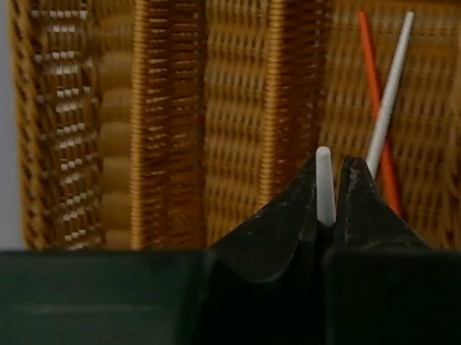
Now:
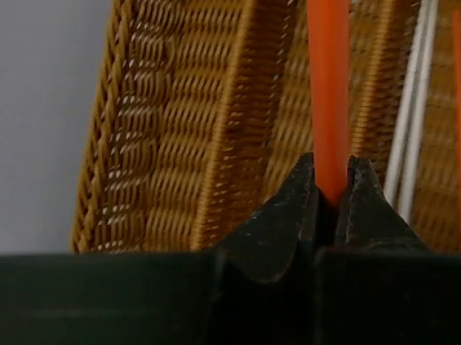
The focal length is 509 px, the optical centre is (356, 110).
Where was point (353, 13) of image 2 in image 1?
[260, 21]
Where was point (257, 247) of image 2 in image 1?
on the gripper
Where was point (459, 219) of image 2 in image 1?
hidden
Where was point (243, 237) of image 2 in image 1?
on the gripper
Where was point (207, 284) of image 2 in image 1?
on the gripper
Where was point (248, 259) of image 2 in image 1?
on the gripper
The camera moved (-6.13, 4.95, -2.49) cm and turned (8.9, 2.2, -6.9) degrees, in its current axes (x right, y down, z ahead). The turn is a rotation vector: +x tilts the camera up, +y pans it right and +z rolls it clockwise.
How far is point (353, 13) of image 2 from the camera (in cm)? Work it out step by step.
Match in image 1: (260, 21)
Lens distortion: small
Corrected for the turn = (260, 21) rotated by (-8.9, -2.2, 6.9) degrees = (248, 89)
Parallax in x = 248 − 353 = -105 px
Pixels from centre = 248 − 356 = -108 px
Depth = (focal length × move right − pixels from centre × move ahead) ÷ parallax = (509 × (-6.13) − (-108) × (-2.49)) ÷ (-105) = (-3120.17 − 268.92) ÷ (-105) = -3389.09 ÷ (-105) = 32.3 cm
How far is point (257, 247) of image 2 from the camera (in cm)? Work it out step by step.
Match in image 1: it moves with the camera, so can't triangulate
Depth by eye ≈ 8.1 cm
